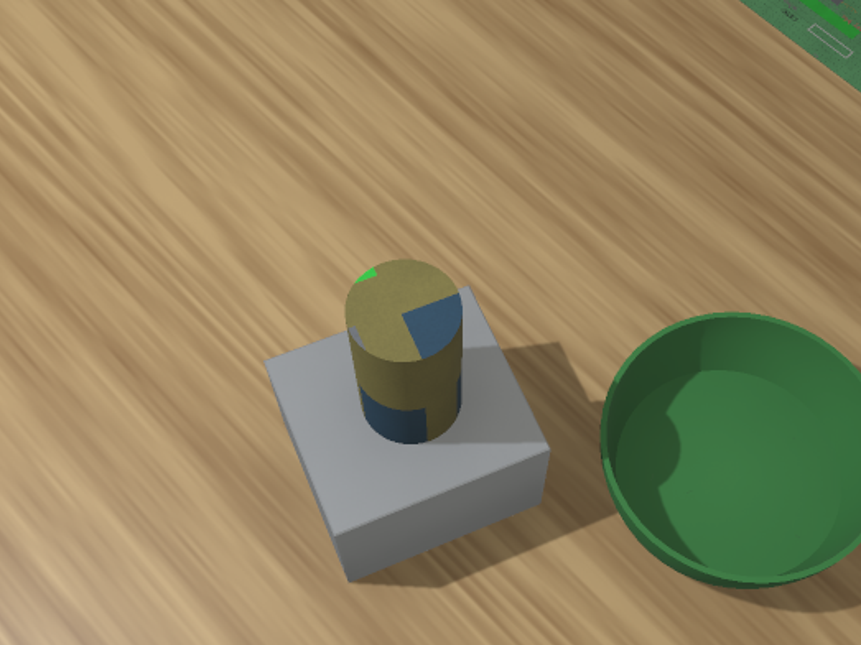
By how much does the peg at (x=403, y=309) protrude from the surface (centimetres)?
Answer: 5.2 centimeters.
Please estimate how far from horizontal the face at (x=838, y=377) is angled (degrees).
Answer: 81°.
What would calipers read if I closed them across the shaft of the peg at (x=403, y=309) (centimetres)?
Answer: 2.9 centimeters.
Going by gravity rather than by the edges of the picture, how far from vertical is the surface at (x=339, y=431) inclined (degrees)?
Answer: 90°.
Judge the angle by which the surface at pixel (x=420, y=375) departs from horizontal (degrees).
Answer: 90°.
